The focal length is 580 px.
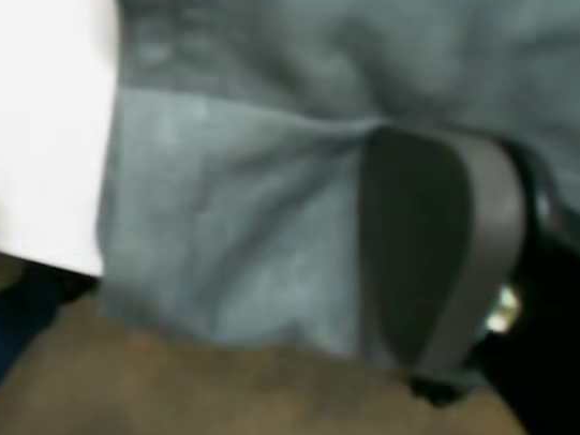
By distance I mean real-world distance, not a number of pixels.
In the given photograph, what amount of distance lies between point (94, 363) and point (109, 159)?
1.010 m

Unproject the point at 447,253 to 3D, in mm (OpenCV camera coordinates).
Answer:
(19, 4, 79)

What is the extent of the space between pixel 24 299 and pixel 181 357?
338 millimetres

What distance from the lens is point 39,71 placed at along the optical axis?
0.426ft

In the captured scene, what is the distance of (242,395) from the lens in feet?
3.414

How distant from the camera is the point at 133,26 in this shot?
0.118m

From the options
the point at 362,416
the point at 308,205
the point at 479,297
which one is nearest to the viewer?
the point at 479,297

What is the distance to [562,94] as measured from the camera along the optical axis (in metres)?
0.128

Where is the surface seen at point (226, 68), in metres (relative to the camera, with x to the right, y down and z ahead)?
(-0.013, -0.031, 0.120)

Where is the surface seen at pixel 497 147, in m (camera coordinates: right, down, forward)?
(0.025, -0.009, 0.078)

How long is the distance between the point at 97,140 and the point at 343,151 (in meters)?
0.061

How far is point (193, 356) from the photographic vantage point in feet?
3.358

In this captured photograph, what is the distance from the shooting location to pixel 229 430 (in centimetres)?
106.7

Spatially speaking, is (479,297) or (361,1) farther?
(361,1)

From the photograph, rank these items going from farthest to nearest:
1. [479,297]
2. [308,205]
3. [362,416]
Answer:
[362,416]
[308,205]
[479,297]

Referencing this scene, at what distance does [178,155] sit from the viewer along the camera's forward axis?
0.115 meters

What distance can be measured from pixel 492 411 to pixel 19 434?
87.7cm

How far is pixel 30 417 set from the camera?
110.4 centimetres

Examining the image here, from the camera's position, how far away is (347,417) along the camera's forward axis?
1041 millimetres

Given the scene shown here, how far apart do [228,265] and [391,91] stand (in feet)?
0.159

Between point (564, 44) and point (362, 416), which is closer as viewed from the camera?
point (564, 44)

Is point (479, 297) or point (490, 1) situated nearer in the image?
point (479, 297)

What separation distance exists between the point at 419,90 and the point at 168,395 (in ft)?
3.362
